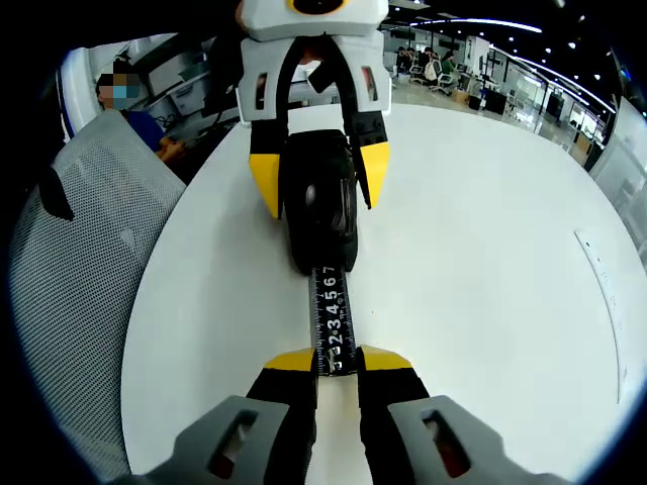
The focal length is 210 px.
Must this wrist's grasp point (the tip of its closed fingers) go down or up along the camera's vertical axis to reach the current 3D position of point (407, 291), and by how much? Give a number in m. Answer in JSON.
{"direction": "up", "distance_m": 0.031}

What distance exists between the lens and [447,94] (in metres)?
3.095

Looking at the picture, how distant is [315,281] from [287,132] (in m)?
0.102

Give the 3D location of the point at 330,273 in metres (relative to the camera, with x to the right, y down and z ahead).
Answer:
(-0.001, 0.016, 0.142)

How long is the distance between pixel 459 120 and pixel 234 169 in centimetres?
49.2

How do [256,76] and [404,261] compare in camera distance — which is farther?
[404,261]

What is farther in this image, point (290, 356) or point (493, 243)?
point (493, 243)

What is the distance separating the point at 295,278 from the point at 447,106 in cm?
400.8

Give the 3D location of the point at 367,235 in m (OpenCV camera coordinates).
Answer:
(0.031, -0.011, 0.179)

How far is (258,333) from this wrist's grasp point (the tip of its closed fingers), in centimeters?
5.5

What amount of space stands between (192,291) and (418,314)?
0.183 meters

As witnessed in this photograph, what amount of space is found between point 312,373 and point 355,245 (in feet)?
0.289

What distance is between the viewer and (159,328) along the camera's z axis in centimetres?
13.5

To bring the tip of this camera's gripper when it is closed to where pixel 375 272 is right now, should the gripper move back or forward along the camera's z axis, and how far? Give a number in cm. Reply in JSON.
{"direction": "forward", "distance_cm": 3.2}

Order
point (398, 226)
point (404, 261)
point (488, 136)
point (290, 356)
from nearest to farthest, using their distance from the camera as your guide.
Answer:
point (290, 356), point (404, 261), point (398, 226), point (488, 136)

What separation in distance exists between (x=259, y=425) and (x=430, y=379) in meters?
0.109

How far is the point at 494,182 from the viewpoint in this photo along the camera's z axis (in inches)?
8.76

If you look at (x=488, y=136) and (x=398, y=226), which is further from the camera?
(x=488, y=136)

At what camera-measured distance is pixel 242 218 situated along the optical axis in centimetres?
20.5

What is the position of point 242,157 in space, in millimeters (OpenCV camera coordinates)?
(-140, -144, 294)

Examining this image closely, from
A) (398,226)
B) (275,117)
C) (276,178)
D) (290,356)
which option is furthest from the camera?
(398,226)

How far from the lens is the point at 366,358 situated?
0.090 meters

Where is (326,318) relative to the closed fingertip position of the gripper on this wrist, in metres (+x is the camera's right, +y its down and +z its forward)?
(-0.007, -0.020, -0.003)

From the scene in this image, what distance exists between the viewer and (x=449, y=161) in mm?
251

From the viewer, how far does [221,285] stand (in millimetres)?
160

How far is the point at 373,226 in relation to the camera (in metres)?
0.185

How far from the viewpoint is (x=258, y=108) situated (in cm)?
10.9
